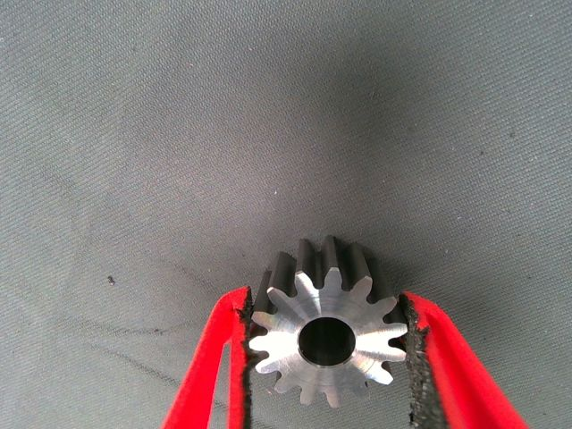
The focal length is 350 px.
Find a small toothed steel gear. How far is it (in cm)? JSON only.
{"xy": [323, 304], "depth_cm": 8.5}
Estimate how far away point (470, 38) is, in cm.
9.1
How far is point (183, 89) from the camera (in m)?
0.098
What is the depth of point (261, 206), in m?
0.106
